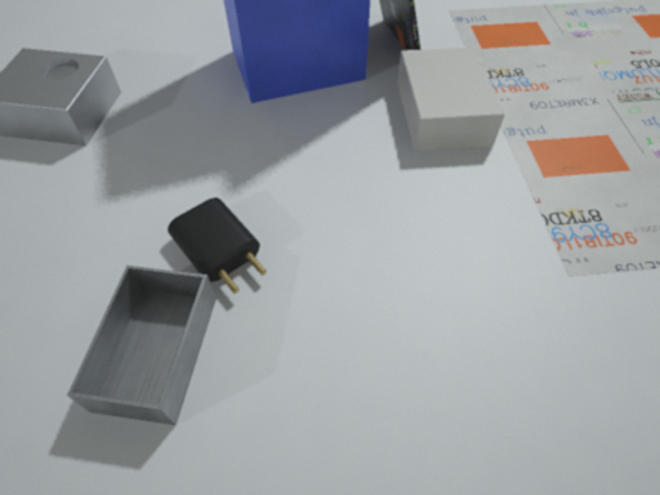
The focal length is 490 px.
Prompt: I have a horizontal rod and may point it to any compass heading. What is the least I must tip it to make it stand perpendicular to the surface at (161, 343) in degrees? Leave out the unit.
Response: 90

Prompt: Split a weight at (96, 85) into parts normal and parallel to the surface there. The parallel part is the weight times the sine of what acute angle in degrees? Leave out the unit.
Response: 90

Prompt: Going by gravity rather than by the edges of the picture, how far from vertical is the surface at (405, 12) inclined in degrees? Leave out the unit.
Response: 16

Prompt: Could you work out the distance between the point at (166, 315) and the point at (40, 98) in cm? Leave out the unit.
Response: 18.9

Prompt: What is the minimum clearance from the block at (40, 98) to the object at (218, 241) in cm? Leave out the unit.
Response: 11.5

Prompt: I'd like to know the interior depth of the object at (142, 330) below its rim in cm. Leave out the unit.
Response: 2.5

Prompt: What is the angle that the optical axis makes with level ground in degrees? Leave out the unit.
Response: 55

